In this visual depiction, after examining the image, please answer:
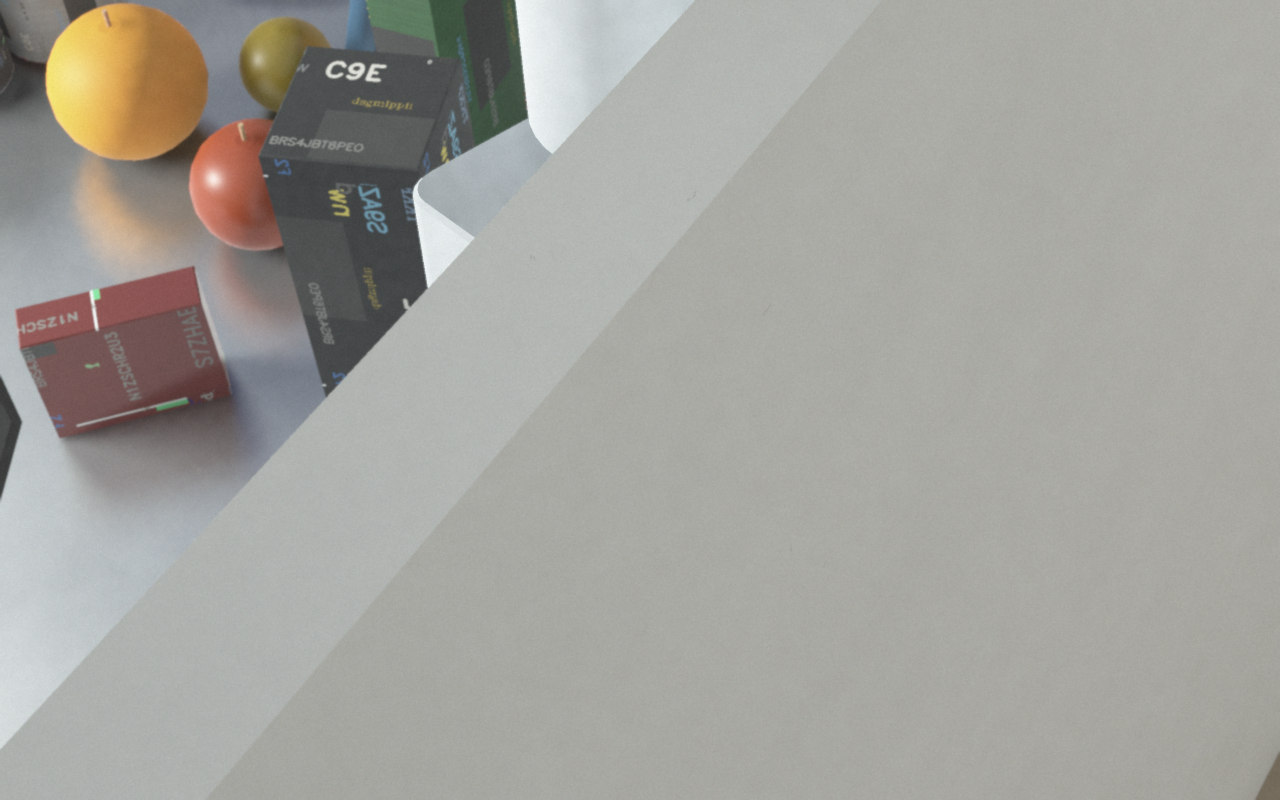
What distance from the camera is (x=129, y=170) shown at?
110.9 cm

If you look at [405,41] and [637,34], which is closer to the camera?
[637,34]

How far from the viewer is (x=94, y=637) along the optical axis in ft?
3.00

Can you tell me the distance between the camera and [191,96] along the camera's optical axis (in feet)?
3.54

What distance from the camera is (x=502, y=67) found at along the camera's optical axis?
40.25 inches

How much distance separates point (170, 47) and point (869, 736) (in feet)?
2.55

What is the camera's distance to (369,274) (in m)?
0.85

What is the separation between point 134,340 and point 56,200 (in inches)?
7.09

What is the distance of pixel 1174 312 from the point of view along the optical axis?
49.1 cm

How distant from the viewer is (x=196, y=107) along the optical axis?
108.8 cm

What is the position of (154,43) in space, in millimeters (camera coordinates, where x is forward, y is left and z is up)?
(1065, 252, 185)

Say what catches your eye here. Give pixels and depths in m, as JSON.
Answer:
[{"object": "ball", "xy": [275, 57], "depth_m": 1.091}]

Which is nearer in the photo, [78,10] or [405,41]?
[405,41]

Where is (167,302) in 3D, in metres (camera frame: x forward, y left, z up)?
(0.952, 0.219, 0.045)

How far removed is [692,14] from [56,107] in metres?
0.89

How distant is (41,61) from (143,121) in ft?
0.44

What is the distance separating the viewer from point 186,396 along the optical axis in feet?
3.26

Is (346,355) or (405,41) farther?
(405,41)
